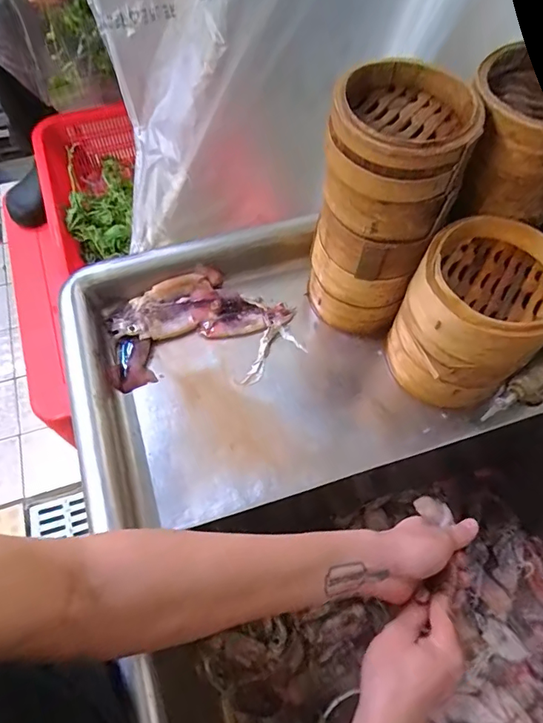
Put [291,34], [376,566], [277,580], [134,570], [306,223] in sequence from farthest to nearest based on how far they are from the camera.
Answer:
[306,223] → [291,34] → [376,566] → [277,580] → [134,570]

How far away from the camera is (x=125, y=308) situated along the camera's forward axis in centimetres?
67.0

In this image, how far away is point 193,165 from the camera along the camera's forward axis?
599mm

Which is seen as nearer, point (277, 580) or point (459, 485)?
point (277, 580)

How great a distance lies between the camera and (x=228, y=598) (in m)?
0.353

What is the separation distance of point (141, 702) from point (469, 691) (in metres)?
0.561

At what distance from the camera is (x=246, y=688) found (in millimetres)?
732

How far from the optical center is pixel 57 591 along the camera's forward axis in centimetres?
27.4

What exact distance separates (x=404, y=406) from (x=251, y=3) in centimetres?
49.5

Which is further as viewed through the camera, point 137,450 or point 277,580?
point 137,450

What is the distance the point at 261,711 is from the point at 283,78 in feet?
2.930

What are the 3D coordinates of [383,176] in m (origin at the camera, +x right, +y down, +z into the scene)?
(0.107, -0.176, 0.447)

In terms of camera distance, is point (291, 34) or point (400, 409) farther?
point (400, 409)

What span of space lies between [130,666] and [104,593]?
17.3 cm

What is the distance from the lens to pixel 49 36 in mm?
745

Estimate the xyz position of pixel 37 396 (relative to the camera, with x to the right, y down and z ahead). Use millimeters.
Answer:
(-447, 68, 899)

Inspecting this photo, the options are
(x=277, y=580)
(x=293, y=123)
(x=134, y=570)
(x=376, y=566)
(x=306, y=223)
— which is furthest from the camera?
(x=306, y=223)

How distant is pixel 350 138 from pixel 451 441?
0.381 meters

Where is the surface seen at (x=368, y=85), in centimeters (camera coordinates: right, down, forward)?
(9.9, -28.3, 48.1)

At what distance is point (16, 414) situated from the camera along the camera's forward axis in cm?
149.7

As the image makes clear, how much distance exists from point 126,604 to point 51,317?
2.548 feet

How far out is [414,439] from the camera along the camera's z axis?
601mm

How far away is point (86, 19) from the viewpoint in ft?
2.673
